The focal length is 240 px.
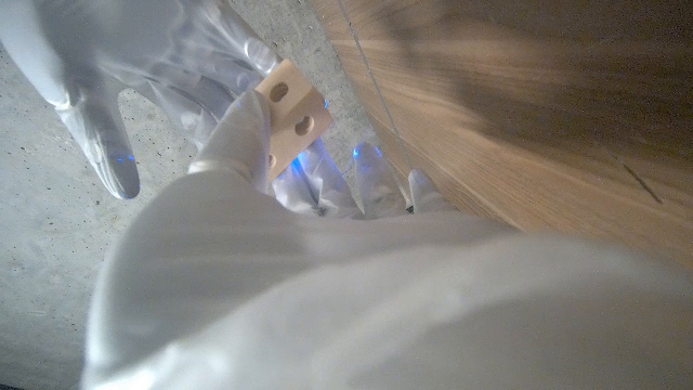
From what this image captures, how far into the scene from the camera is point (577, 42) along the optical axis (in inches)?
4.21

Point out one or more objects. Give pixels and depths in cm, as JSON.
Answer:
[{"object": "block", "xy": [292, 114], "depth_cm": 12.8}]

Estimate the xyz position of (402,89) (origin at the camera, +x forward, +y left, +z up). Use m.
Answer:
(0.330, -0.084, 0.141)

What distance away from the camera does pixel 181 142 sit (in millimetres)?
614

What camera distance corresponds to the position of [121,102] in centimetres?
54.5

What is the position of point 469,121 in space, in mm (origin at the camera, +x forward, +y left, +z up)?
(222, -118, 67)

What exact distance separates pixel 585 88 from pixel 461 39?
0.283ft

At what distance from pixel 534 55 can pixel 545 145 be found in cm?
5.5

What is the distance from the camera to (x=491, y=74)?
16.4 centimetres

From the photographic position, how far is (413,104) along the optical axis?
0.324 m

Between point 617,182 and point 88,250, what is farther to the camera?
point 88,250

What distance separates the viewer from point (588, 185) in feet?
0.467

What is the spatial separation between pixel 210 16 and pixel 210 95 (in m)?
0.052

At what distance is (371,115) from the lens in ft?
1.974

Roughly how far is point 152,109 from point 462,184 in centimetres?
67.7

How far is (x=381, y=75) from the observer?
0.374 meters

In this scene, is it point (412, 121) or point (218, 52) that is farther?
point (412, 121)

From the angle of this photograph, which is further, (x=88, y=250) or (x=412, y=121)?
(x=88, y=250)
